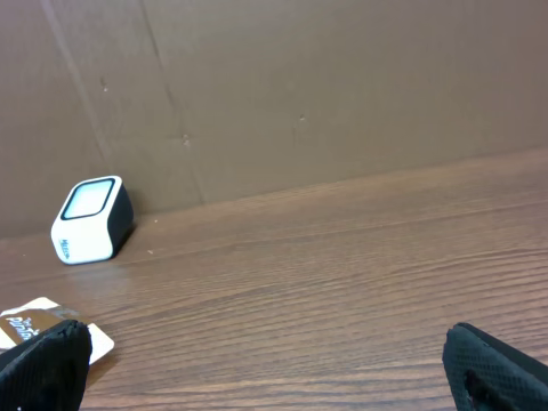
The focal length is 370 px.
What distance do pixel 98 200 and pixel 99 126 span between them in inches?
5.28

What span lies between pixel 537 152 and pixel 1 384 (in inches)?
27.38

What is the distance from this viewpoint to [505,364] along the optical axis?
0.072 meters

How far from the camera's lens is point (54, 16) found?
0.531m

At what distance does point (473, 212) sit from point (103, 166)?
0.576 meters

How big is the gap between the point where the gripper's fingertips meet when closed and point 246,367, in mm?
247

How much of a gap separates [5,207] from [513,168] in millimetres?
867

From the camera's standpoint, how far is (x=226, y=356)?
33.2 cm

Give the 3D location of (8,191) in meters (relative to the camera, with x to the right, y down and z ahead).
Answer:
(-0.485, -0.026, 0.665)

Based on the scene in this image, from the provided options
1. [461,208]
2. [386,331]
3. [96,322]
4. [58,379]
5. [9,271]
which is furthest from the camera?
[9,271]

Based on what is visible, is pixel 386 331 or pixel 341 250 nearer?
pixel 386 331

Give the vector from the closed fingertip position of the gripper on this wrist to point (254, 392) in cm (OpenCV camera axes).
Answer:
(-1.5, 11.4, 19.9)

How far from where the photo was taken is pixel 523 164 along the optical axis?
54.6 cm

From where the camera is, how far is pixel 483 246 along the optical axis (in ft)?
1.313

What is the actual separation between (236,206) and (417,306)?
0.349m

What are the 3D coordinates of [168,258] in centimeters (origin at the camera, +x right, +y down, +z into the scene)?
(-14.5, 7.3, 50.7)

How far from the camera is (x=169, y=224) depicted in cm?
60.5

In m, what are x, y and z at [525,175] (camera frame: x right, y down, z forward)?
(0.351, -0.042, 0.517)

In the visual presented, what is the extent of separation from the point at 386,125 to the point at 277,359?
0.411 metres

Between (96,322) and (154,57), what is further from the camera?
(154,57)

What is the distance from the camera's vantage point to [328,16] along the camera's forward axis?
520mm

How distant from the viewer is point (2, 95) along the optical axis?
1.925ft

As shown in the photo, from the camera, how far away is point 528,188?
48.5 centimetres

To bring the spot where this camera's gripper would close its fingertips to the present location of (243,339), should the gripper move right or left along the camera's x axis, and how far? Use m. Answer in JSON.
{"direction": "left", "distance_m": 0.027}

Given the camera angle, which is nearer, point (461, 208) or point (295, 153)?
point (461, 208)

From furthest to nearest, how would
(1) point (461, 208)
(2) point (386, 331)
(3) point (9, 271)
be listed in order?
(3) point (9, 271), (1) point (461, 208), (2) point (386, 331)

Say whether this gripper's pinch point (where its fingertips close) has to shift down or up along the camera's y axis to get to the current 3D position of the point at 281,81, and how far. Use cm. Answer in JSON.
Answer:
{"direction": "up", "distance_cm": 22.3}
